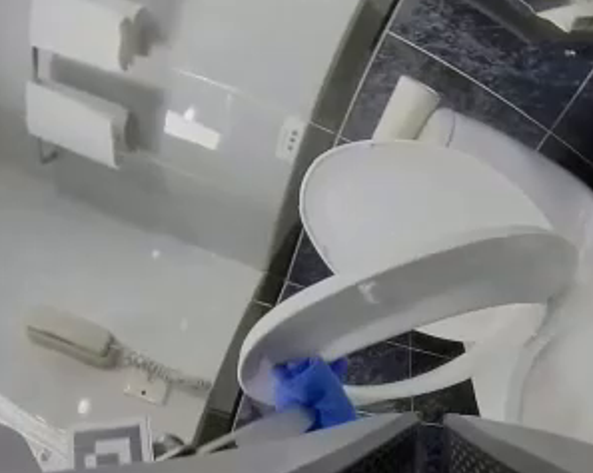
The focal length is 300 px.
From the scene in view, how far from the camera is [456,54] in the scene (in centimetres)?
47.2

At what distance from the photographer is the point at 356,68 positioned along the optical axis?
0.551 metres

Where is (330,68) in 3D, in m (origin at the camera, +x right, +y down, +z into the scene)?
(0.046, -0.327, 0.567)

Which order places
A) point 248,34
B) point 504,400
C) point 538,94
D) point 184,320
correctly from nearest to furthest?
point 504,400 → point 538,94 → point 248,34 → point 184,320

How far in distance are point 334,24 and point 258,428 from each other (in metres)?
0.622

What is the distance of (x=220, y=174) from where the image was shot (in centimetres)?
77.2

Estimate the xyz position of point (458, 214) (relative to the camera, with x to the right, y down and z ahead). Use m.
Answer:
(0.233, -0.036, 0.400)

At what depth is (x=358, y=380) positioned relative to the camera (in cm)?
70.5

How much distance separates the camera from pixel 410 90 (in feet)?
1.582

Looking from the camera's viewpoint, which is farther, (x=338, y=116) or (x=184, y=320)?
(x=184, y=320)

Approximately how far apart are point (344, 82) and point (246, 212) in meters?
0.400

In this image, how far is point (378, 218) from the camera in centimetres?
47.9

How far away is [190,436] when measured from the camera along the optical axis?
0.545 m

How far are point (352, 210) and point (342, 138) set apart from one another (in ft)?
0.711

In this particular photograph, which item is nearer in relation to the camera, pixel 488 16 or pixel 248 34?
pixel 488 16

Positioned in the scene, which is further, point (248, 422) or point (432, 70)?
point (248, 422)

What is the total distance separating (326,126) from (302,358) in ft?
1.661

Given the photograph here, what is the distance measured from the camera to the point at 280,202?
772mm

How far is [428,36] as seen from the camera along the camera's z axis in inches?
18.65

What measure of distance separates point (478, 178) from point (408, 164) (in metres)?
0.103

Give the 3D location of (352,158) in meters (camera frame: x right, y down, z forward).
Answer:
(0.079, -0.118, 0.451)

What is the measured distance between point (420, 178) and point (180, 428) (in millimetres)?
627

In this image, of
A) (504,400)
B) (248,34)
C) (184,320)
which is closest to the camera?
(504,400)
